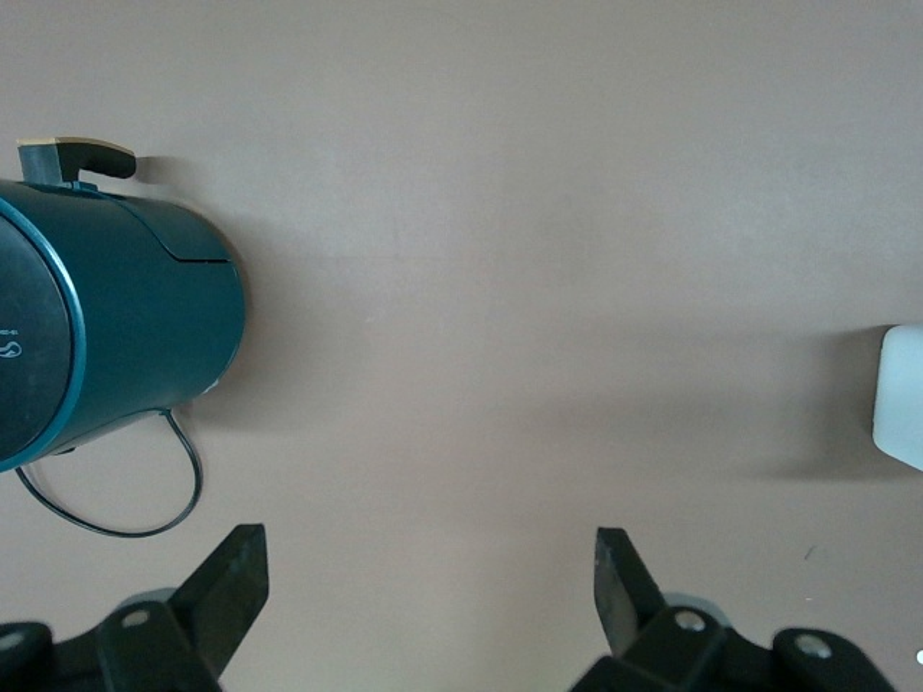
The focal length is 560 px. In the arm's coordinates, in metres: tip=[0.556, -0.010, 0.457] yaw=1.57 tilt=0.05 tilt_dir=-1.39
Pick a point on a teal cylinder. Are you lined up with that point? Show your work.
Teal cylinder: at (123, 291)
Going straight down, the gripper lands at: (476, 369)
Gap right in the image ~ -0.249 m
Gap up in the image ~ 0.088 m
Image right, in the arm's axes = (cos(yaw), sin(yaw)) = (cos(1.57), sin(1.57)) = (0.001, 1.000)
Image up, in the arm's axes = (-sin(yaw), cos(yaw)) = (-1.000, 0.001)
Move = gap right * image right + gap up * image up = -0.249 * (0.001, 1.000) + 0.088 * (-1.000, 0.001) = (-0.088, -0.249) m
Target = tip + move = (0.556, -0.010) + (-0.088, -0.249) = (0.468, -0.259) m
Distance to move = sqrt((-0.088)**2 + (-0.249)**2) = 0.264 m
Lined up (within 0.02 m)? 0.264 >= 0.02, so no
